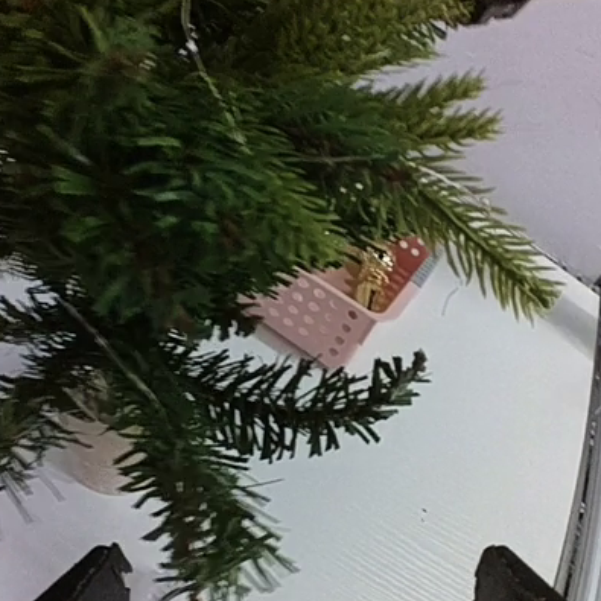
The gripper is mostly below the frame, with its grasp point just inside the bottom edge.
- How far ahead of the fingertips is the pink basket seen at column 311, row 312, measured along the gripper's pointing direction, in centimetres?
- 30.4 centimetres
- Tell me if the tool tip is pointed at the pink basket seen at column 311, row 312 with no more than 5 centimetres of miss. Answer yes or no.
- No
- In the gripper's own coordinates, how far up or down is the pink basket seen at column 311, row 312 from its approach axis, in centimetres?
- Down 8.6 centimetres
